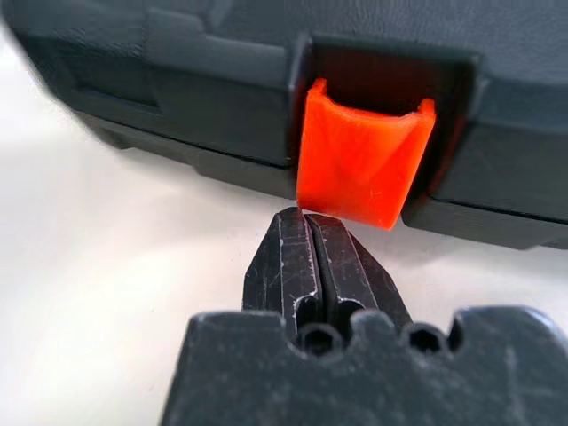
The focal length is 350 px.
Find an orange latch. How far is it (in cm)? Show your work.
Position in the image: (363, 164)
Endpoints: (300, 143), (419, 166)
Size in the image = sqrt((419 - 300)^2 + (166 - 143)^2) = 121 px
True size ≈ 2.8 cm
Depth = focal length * true size / size in the image = 350 * 2.8 / 121 = 8.1 cm
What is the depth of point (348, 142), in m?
0.08
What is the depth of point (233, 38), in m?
0.08
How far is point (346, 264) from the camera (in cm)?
6.9
